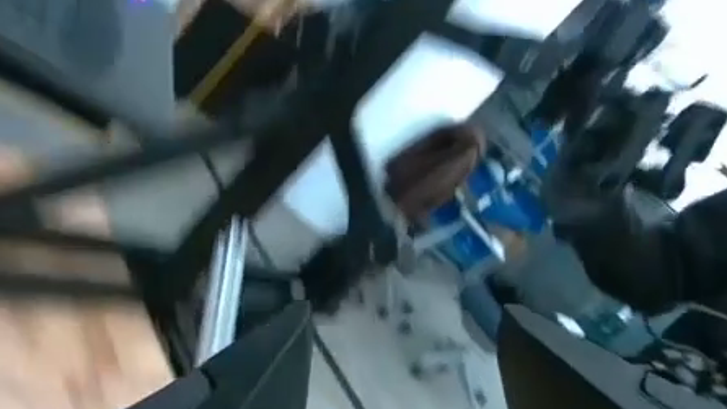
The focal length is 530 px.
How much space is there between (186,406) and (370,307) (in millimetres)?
3251

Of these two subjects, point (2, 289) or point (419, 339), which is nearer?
point (2, 289)

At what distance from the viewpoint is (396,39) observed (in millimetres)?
397

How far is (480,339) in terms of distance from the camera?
294.5 centimetres

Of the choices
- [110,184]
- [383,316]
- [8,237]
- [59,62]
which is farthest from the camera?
[383,316]

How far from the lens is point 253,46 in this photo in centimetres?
342.4

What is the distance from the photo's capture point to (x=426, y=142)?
132.60 inches

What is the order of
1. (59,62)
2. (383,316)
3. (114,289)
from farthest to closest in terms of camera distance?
(383,316)
(59,62)
(114,289)

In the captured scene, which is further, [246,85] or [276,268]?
[246,85]

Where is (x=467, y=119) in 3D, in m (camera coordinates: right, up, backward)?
(0.677, 0.552, -3.516)

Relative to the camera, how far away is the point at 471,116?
363.8 cm

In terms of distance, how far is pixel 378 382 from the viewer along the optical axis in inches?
103.80

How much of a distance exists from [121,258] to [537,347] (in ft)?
1.497

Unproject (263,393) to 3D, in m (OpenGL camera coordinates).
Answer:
(-0.013, -0.025, -0.069)

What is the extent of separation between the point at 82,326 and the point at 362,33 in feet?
1.012

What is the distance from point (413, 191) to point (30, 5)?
2639 millimetres

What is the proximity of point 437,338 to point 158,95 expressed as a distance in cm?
309.1

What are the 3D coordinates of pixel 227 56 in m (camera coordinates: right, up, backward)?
(-0.869, 0.942, -3.398)

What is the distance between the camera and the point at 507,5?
10.409 feet

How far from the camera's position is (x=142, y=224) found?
498mm

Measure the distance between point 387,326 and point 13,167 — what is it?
9.420 ft

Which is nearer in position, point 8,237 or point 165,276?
point 8,237

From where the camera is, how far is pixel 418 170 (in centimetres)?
322.5
